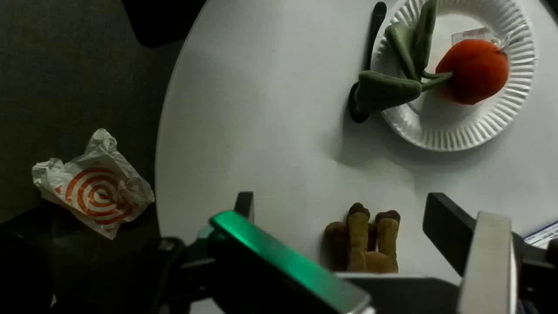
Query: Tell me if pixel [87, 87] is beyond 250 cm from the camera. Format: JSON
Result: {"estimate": false}
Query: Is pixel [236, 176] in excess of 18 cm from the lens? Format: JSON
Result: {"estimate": true}
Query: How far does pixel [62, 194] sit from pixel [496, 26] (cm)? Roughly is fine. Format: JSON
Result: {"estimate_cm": 160}
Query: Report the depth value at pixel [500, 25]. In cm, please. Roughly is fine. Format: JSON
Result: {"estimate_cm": 42}
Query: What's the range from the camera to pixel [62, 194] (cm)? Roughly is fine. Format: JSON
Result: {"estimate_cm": 139}
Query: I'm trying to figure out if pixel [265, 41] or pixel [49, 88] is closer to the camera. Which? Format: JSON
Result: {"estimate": "pixel [265, 41]"}
